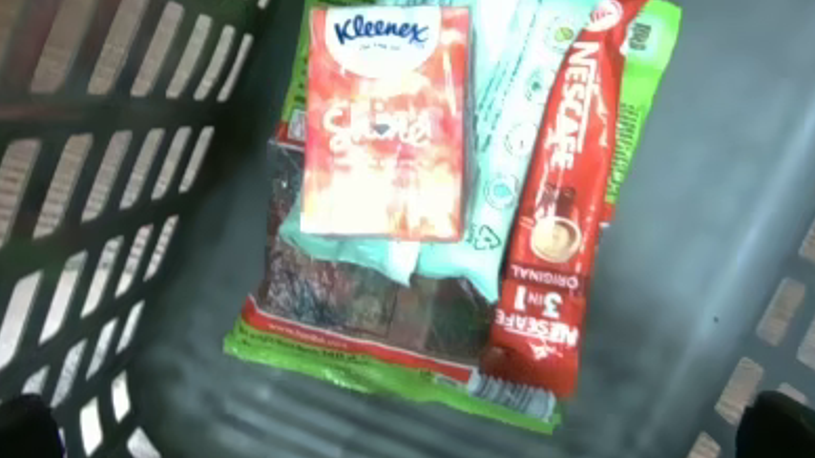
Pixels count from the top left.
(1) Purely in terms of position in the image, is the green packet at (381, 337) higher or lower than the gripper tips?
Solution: higher
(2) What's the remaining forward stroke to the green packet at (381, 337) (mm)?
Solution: around 137 millimetres
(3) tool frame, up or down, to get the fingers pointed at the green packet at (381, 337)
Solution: down
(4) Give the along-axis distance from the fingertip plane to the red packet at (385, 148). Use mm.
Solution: around 128 millimetres
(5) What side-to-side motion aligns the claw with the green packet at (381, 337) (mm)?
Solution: 8 millimetres left
